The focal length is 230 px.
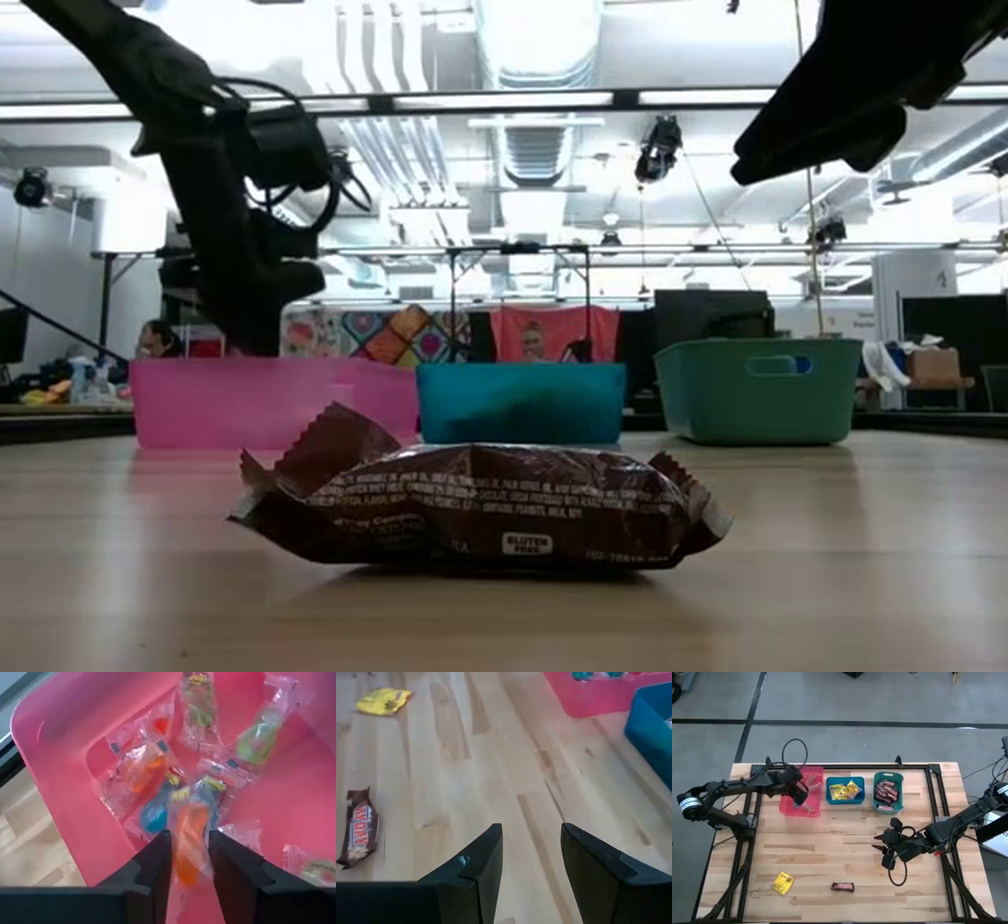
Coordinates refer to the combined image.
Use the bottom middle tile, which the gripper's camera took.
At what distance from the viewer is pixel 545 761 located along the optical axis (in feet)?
1.077

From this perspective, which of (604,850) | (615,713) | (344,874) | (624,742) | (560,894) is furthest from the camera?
(615,713)

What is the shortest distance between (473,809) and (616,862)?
0.767 ft

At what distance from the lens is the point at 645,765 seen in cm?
31.7

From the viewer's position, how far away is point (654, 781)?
0.301 metres

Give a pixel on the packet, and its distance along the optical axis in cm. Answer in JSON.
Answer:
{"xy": [383, 700], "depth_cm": 40.7}

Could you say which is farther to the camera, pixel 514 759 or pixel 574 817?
pixel 514 759

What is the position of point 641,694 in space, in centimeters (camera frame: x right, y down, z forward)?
(19.6, -14.8, 31.2)

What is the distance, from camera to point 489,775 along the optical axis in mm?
319

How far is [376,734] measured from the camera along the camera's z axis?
0.372 meters

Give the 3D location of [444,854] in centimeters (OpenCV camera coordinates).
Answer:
(-6.6, 6.3, 26.0)

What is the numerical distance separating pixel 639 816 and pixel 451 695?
370 mm

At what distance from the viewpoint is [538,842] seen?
26.3 centimetres

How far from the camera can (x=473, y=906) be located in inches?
2.12

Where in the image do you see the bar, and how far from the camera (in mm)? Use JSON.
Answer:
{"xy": [360, 826], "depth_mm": 258}

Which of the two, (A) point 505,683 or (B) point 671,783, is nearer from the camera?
(B) point 671,783

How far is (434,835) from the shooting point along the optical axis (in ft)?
0.896

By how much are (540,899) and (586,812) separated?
0.386ft

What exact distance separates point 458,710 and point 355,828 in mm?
249
